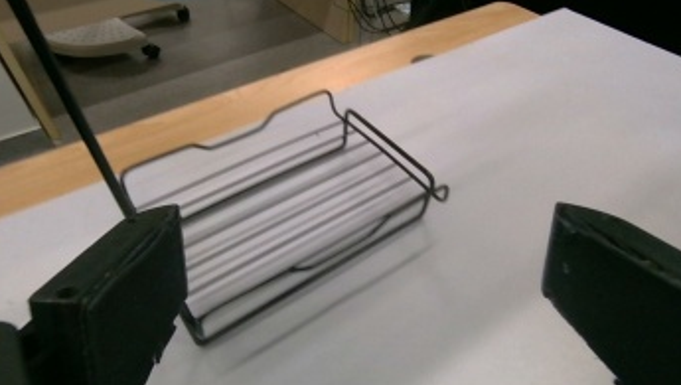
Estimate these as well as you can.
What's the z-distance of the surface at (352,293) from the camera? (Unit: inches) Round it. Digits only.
12
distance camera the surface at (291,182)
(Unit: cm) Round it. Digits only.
38
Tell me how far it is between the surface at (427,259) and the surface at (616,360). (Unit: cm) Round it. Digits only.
25
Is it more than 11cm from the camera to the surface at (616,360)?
no
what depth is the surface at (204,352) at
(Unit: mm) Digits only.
269
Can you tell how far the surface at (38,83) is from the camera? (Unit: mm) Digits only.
1527
